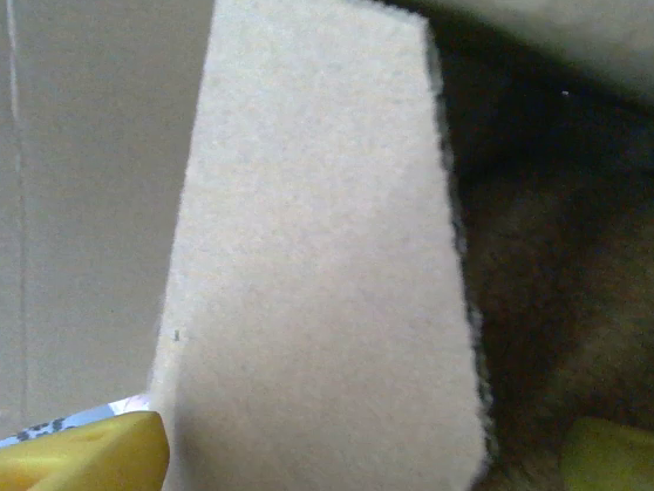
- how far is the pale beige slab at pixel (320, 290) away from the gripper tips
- The pale beige slab at pixel (320, 290) is 4.6 centimeters away.
